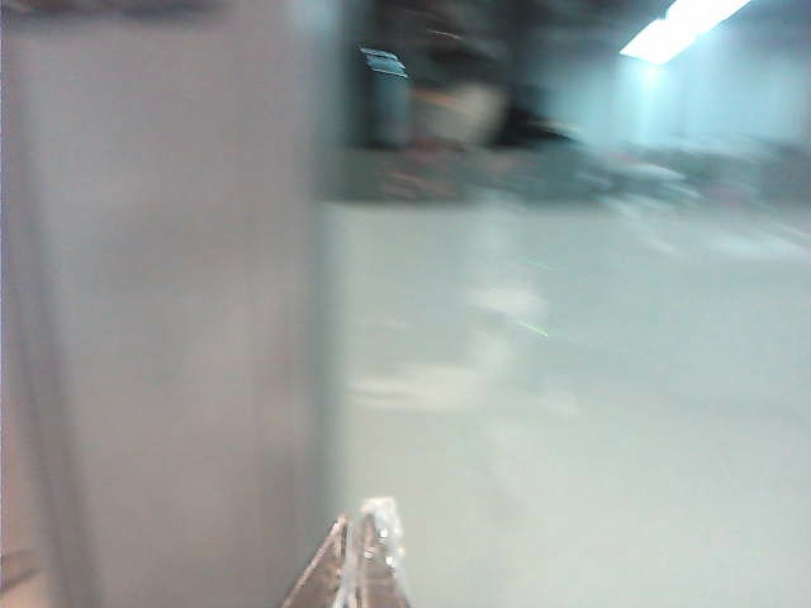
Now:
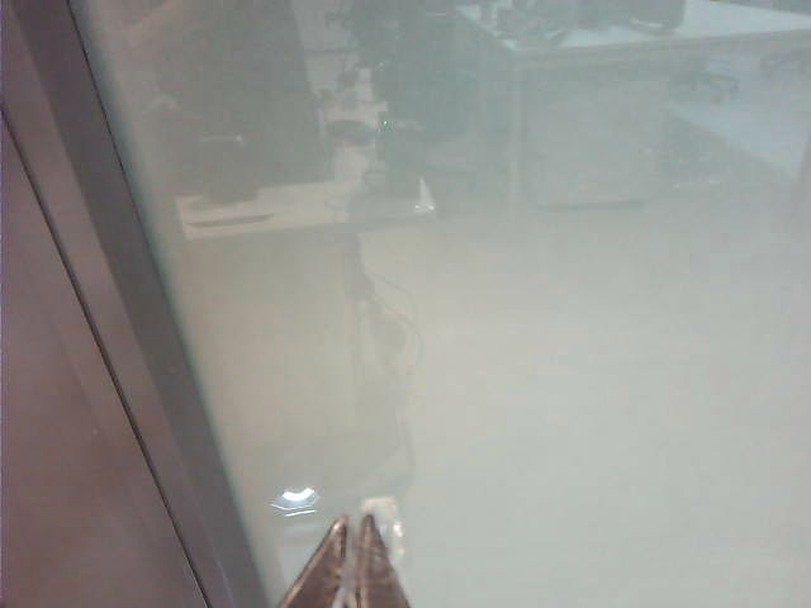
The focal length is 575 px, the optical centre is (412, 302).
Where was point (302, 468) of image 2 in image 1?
out of view
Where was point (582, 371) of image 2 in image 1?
out of view
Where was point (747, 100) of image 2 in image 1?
out of view
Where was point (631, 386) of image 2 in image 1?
out of view
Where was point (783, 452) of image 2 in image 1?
out of view
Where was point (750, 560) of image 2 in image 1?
out of view
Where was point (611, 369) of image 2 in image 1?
out of view
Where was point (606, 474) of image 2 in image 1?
out of view
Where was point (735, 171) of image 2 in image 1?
out of view
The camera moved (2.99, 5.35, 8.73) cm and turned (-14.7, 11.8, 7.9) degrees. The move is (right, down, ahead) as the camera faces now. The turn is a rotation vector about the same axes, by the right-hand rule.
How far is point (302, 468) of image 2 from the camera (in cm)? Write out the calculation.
In image 1: out of view, so can't triangulate
Depth by eye ~ 40.3 cm
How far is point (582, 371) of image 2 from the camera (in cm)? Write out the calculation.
In image 1: out of view, so can't triangulate
Depth by eye ~ 35.3 cm
